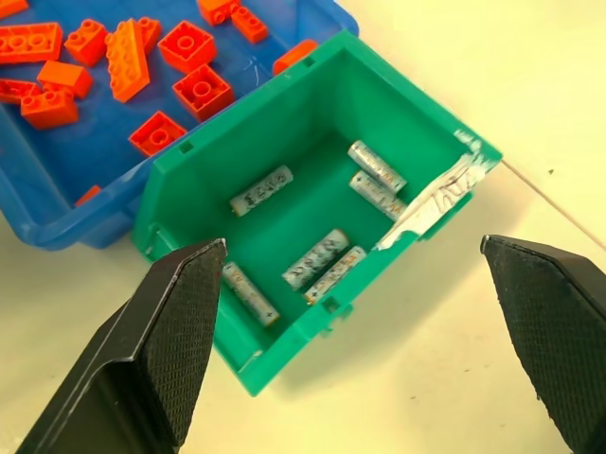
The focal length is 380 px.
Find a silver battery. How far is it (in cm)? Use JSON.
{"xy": [361, 153], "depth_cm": 26.8}
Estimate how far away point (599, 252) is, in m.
0.262
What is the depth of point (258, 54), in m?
0.313
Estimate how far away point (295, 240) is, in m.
0.259
